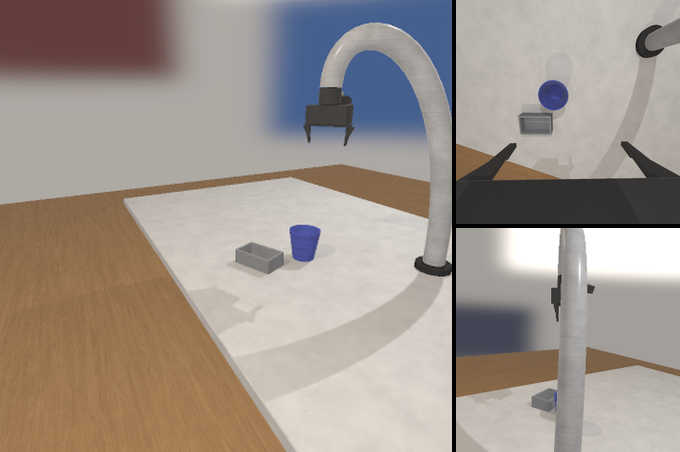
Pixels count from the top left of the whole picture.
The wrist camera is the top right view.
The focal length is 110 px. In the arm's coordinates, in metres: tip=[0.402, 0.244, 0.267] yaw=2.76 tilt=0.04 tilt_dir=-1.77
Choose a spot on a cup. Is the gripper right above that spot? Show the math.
Cup: pixel (553, 95)
Where the gripper would land: (568, 92)
Gap right in the image ≈ -0.056 m
Gap up in the image ≈ -0.007 m
Image right, in the arm's axes = (cos(yaw), sin(yaw)) = (cos(2.76), sin(2.76)) = (-0.928, 0.372)
Image up, in the arm's axes = (-sin(yaw), cos(yaw)) = (-0.372, -0.928)
Move = gap right * image right + gap up * image up = -0.056 * (-0.928, 0.372) + (-0.007) * (-0.372, -0.928) = (0.055, -0.014) m
New position = tip + move = (0.402, 0.244) + (0.055, -0.014) = (0.457, 0.230) m
Length of the move = sqrt(0.055^2 + (-0.014)^2) = 0.057 m
Lined up (within 0.02 m)? 0.057 >= 0.02, so no
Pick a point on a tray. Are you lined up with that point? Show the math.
Tray: pixel (535, 123)
Where the gripper would land: (568, 92)
Gap right in the image ≈ -0.134 m
Gap up in the image ≈ -0.123 m
Image right, in the arm's axes = (cos(yaw), sin(yaw)) = (cos(2.76), sin(2.76)) = (-0.928, 0.372)
Image up, in the arm's axes = (-sin(yaw), cos(yaw)) = (-0.372, -0.928)
Move = gap right * image right + gap up * image up = -0.134 * (-0.928, 0.372) + (-0.123) * (-0.372, -0.928) = (0.170, 0.064) m
New position = tip + move = (0.402, 0.244) + (0.170, 0.064) = (0.572, 0.308) m
Length of the move = sqrt(0.170^2 + 0.064^2) = 0.182 m
Lined up (within 0.02 m)? 0.182 >= 0.02, so no
